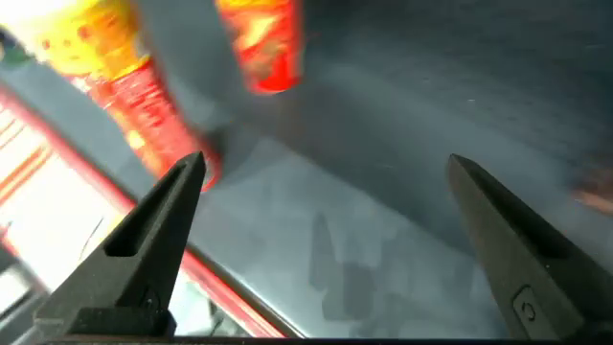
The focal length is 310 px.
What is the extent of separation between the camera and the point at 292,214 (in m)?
0.320

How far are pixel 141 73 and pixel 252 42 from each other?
0.158 meters

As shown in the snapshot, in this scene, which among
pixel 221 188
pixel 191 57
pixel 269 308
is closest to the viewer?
pixel 269 308

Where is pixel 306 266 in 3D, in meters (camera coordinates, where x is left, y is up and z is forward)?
(-0.002, -0.088, 0.291)

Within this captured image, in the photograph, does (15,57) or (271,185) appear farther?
(15,57)

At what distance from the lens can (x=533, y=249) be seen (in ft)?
0.252

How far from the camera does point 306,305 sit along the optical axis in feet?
0.895

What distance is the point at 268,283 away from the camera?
0.932ft

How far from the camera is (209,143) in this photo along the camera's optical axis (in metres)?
0.370

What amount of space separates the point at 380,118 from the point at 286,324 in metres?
0.248

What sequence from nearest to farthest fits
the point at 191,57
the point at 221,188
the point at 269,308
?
the point at 269,308 < the point at 221,188 < the point at 191,57

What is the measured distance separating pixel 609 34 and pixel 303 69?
318mm

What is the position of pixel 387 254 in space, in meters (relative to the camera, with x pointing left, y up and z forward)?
(-0.078, -0.078, 0.295)

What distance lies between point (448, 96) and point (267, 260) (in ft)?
0.935

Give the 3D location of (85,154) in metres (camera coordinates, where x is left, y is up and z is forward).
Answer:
(0.257, 0.021, 0.363)

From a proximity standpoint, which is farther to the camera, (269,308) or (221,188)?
(221,188)

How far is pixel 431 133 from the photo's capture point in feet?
1.184

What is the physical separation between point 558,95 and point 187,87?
0.447 metres

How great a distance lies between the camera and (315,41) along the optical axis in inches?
17.35

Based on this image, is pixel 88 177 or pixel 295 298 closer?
pixel 295 298

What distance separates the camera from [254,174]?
345mm

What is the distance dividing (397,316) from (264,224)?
0.147 m

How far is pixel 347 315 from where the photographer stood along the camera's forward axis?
0.268 meters
